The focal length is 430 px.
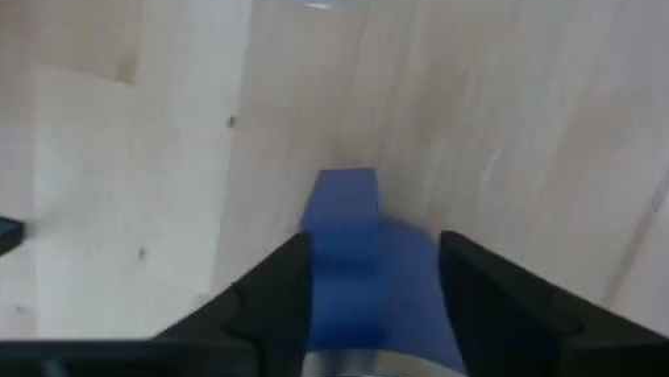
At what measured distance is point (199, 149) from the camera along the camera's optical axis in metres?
0.195

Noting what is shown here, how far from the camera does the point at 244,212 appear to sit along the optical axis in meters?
0.203

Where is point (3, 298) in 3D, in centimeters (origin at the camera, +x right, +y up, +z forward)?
(-17.8, -5.9, 22.9)

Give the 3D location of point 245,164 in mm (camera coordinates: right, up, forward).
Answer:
(-40, 11, 195)

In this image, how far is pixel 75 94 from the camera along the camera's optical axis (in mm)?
191

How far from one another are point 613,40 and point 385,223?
119 mm

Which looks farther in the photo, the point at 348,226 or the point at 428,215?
the point at 428,215

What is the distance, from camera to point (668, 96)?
171 millimetres

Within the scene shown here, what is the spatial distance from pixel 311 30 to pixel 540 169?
11.5 centimetres

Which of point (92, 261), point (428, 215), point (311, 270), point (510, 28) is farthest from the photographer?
point (92, 261)

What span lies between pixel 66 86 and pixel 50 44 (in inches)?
0.73

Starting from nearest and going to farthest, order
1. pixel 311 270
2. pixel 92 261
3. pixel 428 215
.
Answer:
pixel 311 270 < pixel 428 215 < pixel 92 261

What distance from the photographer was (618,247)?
7.63 inches

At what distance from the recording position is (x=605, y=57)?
16.9 centimetres

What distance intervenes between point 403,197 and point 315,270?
0.302 feet

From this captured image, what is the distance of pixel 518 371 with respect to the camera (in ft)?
0.226

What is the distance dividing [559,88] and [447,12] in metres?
0.057

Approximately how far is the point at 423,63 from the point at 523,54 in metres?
0.040

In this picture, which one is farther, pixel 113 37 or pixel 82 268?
pixel 82 268

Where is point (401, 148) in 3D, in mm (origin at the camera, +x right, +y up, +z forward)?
(29, 18, 187)

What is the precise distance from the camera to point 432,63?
0.175m

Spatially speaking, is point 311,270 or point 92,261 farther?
point 92,261

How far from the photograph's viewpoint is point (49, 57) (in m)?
0.186
